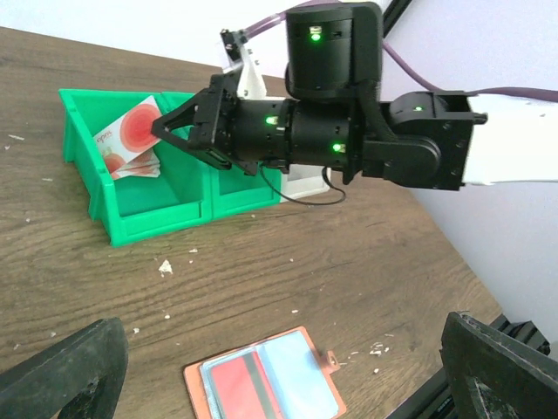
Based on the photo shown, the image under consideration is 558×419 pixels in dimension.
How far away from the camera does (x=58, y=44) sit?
0.539 meters

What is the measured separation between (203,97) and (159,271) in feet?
0.659

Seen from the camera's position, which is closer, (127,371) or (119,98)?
(127,371)

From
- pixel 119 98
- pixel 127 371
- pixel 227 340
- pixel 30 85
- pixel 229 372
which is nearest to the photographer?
pixel 127 371

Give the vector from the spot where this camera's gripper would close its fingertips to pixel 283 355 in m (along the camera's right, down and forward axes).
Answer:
(0.001, 0.126, 0.287)

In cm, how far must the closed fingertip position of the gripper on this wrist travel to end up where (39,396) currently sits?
5.6

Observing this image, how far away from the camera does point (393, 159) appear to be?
248 mm

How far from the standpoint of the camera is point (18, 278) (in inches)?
12.22

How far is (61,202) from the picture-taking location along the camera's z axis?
0.376 metres

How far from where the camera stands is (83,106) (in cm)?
39.1

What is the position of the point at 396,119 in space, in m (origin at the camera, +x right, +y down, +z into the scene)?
(0.084, -0.069, 0.252)

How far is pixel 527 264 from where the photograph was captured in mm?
689

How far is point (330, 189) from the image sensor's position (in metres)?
0.648

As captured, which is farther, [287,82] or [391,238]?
[391,238]

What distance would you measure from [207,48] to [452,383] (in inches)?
29.37

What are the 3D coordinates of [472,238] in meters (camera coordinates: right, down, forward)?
(0.427, 0.059, 0.761)

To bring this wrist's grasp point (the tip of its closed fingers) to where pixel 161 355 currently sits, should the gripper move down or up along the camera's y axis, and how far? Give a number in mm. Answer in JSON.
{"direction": "down", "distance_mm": 104}

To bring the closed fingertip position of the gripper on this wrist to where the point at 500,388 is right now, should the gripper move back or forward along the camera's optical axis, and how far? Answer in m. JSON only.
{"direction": "back", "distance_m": 0.024}

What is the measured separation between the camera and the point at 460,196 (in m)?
0.774

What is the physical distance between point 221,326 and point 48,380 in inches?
12.84

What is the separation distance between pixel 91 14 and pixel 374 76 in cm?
53.3

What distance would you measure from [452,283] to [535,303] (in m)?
0.196

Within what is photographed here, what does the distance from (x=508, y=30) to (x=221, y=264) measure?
72.1 cm

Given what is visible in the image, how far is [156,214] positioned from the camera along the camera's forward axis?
37.2 centimetres

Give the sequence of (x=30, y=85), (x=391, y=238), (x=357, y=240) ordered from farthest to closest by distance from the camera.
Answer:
1. (x=391, y=238)
2. (x=357, y=240)
3. (x=30, y=85)

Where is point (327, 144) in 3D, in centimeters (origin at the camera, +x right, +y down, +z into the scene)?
(3.6, -5.5, 27.6)

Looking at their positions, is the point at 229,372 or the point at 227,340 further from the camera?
the point at 227,340
